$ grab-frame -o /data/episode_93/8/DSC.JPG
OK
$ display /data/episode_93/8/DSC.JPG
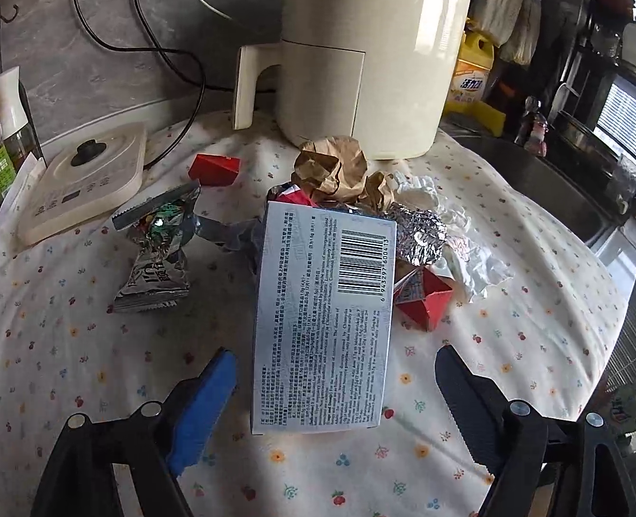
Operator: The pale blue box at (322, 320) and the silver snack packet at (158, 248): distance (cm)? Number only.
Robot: 12.2
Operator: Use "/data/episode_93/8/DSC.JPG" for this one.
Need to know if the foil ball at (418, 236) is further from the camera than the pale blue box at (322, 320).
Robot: yes
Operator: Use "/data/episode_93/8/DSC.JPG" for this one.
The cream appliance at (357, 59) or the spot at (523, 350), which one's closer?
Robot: spot at (523, 350)
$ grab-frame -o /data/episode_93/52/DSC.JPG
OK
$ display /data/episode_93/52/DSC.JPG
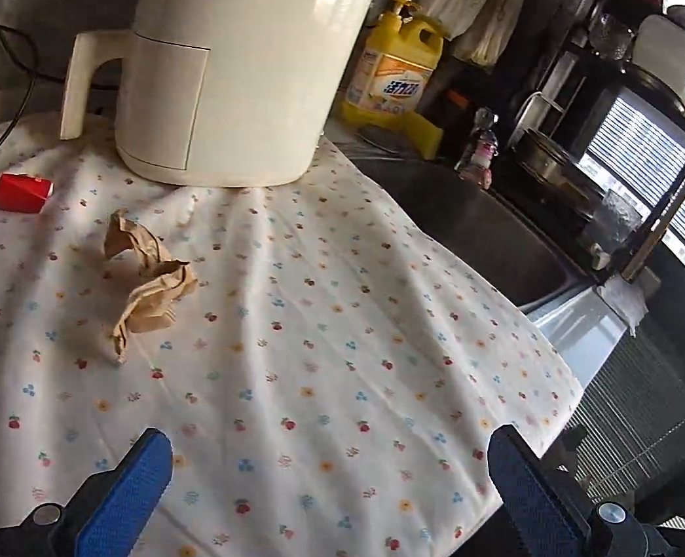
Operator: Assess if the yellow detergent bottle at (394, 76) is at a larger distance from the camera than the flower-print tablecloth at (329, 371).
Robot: yes
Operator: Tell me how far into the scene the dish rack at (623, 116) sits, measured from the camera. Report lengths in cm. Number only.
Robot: 68.9
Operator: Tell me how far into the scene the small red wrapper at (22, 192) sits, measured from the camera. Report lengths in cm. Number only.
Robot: 23.7
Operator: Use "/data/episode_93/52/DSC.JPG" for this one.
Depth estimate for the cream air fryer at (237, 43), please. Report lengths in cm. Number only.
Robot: 26.6
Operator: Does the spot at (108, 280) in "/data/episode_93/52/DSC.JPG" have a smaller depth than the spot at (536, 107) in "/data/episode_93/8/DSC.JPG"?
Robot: yes
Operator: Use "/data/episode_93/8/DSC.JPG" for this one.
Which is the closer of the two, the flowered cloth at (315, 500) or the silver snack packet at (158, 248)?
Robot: flowered cloth
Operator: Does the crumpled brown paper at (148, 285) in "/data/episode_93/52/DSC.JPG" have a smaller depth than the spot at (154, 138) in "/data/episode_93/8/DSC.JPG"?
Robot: yes
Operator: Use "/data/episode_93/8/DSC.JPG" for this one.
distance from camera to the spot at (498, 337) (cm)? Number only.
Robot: 18.1
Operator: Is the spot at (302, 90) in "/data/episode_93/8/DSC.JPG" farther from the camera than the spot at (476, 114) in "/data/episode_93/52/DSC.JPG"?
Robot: no
